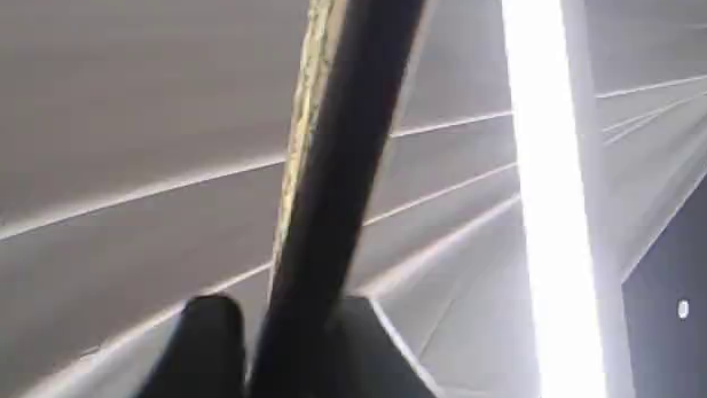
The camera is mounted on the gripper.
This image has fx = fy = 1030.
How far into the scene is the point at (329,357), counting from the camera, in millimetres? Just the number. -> 102
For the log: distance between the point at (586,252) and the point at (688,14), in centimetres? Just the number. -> 120.4
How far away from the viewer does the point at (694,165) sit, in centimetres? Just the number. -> 160.0
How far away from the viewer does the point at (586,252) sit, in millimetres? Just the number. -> 305
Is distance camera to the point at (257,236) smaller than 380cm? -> yes
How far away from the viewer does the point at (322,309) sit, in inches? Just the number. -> 4.1
